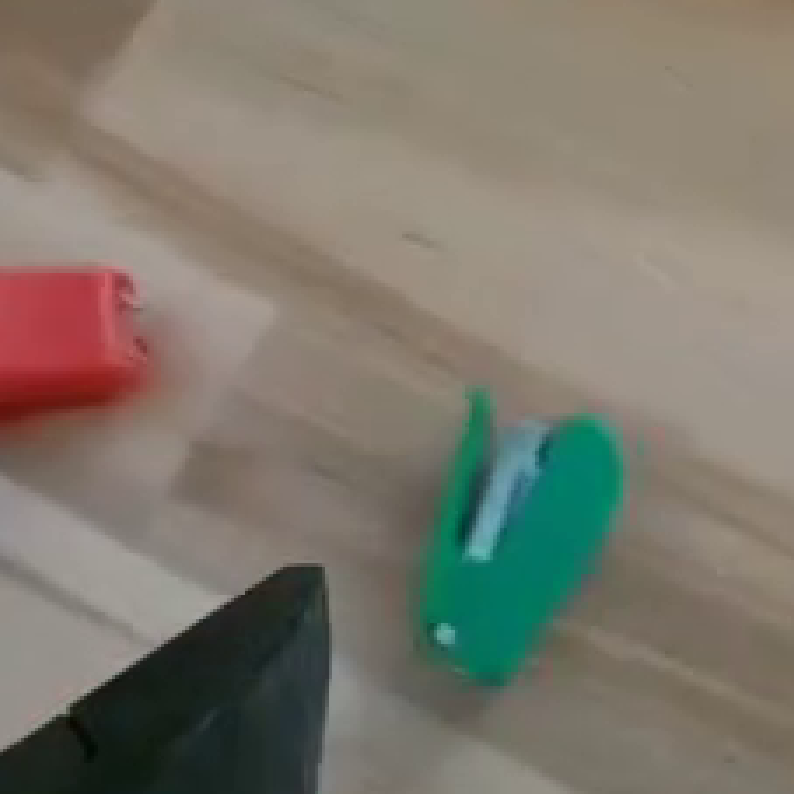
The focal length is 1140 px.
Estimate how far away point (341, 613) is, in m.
0.171
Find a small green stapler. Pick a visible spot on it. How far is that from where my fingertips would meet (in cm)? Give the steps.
Where the fingertips would meet: pixel (603, 605), depth: about 10.9 cm
Small green stapler: pixel (533, 484), depth: about 15.9 cm
Ahead = object depth - fingertip depth = 15.9 - 10.9 = 5.0 cm
Right of the fingertips: about -0.5 cm
Down from the fingertips: about -0.9 cm
Distance = sqrt(ahead^2 + right^2 + down^2) = sqrt(5.0^2 + (-0.5)^2 + (-0.9)^2) = 5.1 cm
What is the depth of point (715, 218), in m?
0.187
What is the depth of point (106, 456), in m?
0.179
